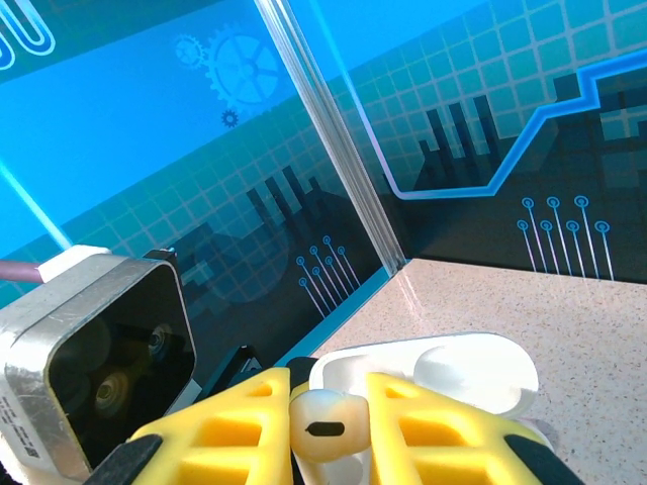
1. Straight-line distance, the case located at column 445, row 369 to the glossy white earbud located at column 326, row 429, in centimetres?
4.3 centimetres.
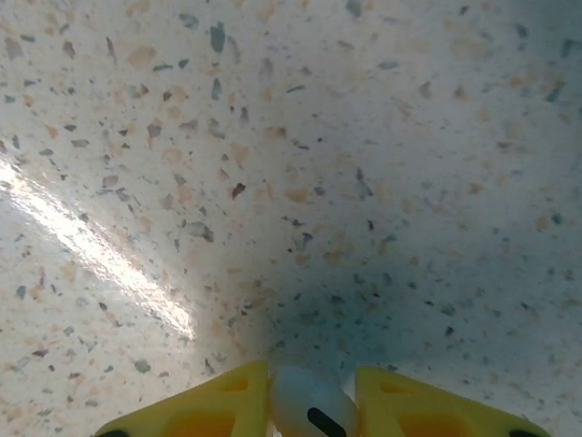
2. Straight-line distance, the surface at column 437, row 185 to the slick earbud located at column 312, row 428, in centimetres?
5.6 centimetres.
